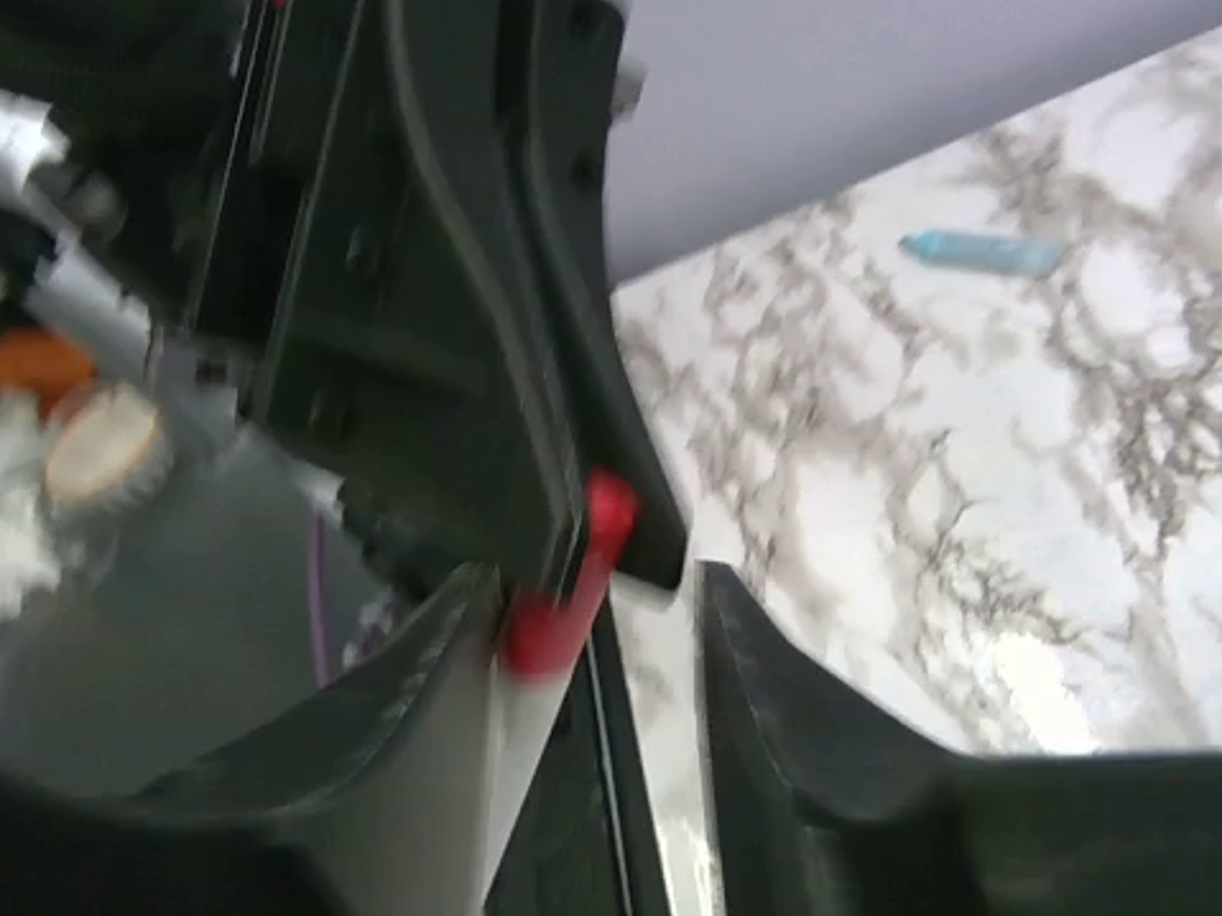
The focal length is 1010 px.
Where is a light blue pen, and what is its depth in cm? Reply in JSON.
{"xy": [970, 251], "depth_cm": 65.8}
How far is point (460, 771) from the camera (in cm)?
9.5
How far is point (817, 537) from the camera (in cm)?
57.6
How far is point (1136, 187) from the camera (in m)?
0.641
